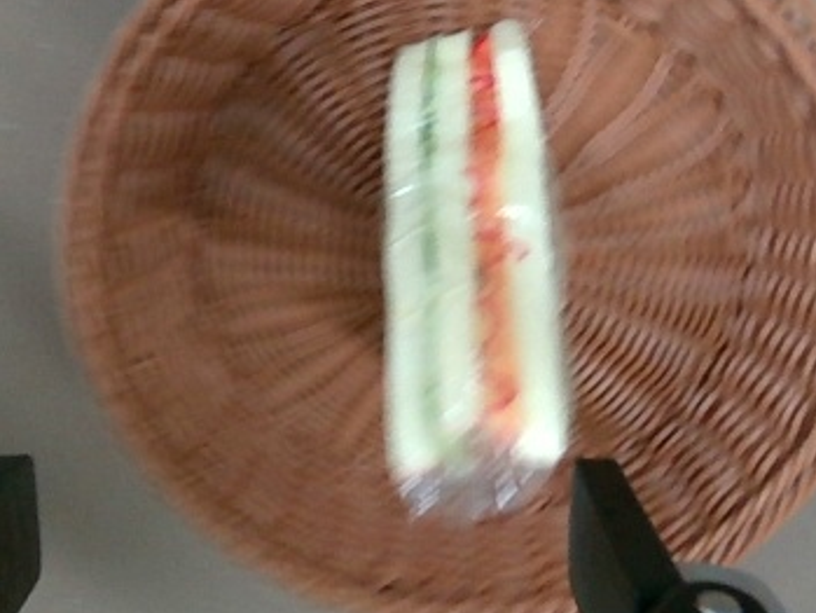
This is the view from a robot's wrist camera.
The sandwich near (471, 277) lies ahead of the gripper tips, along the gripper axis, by 109 mm.
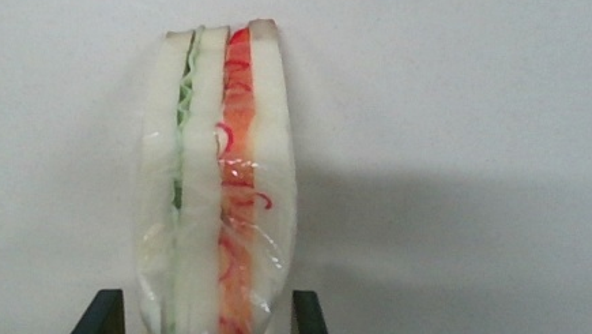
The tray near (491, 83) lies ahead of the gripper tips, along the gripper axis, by 73 mm.
